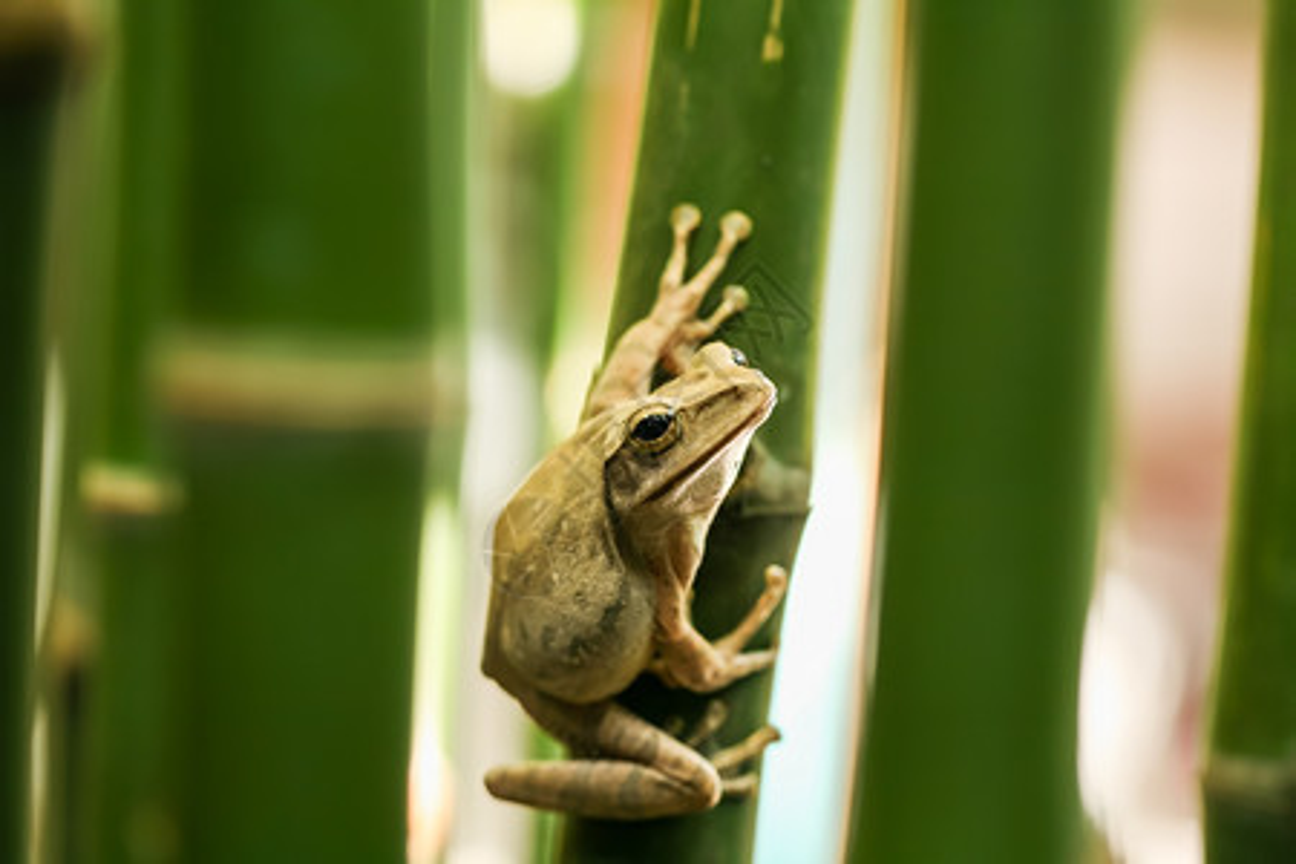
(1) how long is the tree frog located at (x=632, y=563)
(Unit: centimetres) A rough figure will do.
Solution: approximately 8cm
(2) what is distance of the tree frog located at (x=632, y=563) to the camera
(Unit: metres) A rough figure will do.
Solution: approximately 0.33m
